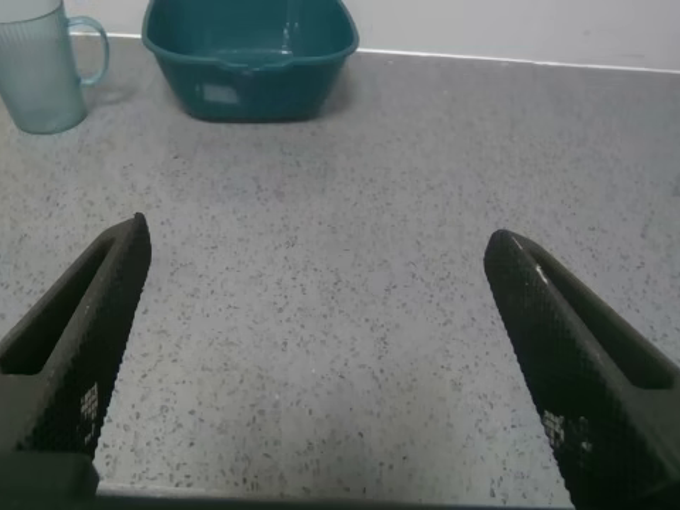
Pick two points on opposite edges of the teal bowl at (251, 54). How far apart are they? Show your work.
True size ~ 17.1 cm
Edges: (157, 60), (344, 60)
Size in pixels = 344 - 157 = 187 px
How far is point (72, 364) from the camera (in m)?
0.08
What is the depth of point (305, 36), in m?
0.55
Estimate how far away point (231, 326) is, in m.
0.31
